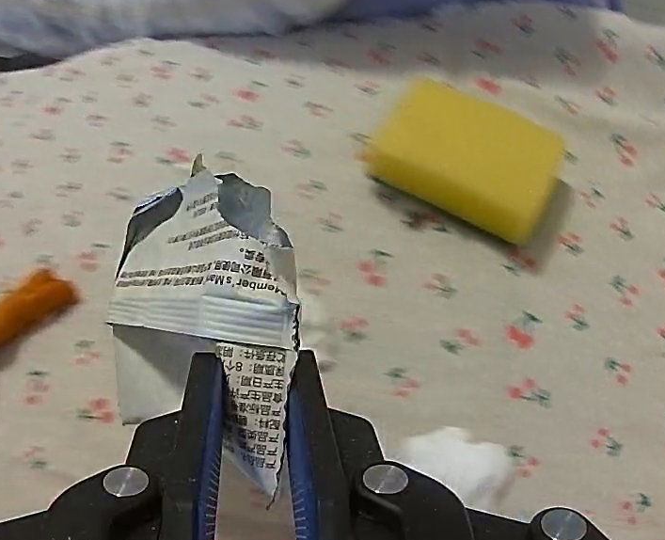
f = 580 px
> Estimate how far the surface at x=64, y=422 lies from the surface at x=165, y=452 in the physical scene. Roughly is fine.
0.19 m.
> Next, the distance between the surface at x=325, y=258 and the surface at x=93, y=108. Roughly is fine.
0.21 m.
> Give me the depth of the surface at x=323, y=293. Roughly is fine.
0.27 m.
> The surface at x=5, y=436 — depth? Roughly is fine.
0.24 m.
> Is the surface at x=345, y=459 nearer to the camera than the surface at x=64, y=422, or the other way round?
The surface at x=345, y=459.
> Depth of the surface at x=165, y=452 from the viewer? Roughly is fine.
0.09 m.
